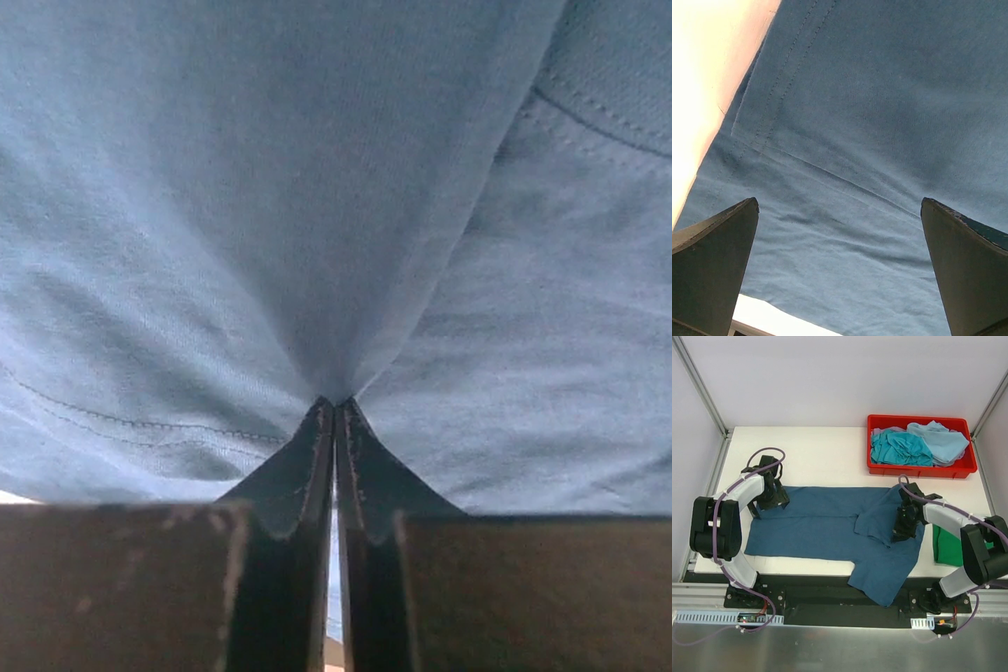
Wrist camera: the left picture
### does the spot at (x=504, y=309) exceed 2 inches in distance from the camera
yes

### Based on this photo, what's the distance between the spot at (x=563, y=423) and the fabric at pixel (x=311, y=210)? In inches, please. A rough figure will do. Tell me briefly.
It's about 3 inches.

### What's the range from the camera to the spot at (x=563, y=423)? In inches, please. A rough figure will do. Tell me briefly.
That's 5 inches.

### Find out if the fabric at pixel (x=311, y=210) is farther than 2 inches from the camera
yes

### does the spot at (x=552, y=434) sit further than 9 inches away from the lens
no

